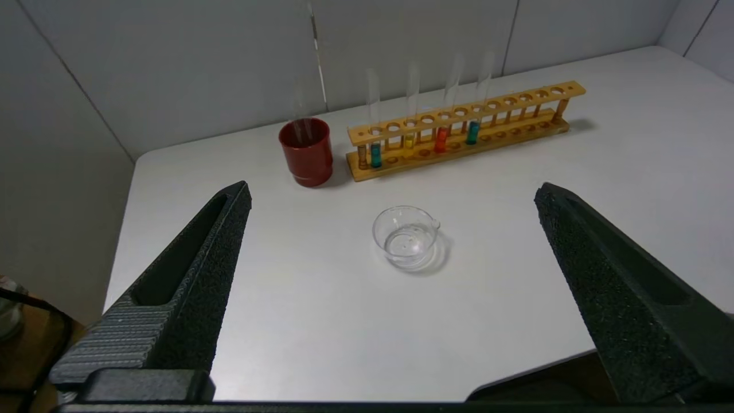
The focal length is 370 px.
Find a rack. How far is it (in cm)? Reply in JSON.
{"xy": [459, 148], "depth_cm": 64.7}
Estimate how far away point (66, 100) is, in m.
0.628
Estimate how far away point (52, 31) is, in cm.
55.2
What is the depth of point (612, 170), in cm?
60.0
